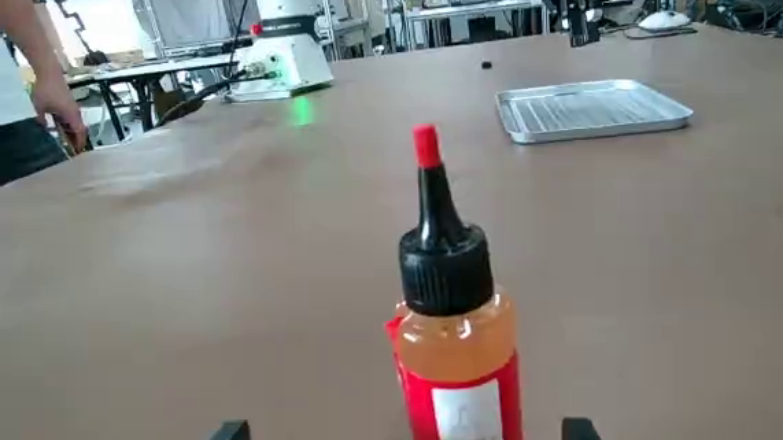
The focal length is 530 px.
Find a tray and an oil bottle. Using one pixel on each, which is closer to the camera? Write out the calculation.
Tray: pixel (605, 108), depth ~ 65.9 cm
Oil bottle: pixel (453, 329), depth ~ 12.6 cm
Comparison: 12.6 < 65.9
Closer: oil bottle
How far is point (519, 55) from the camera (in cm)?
127.4
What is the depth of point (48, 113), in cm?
103.8
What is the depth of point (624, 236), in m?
0.35
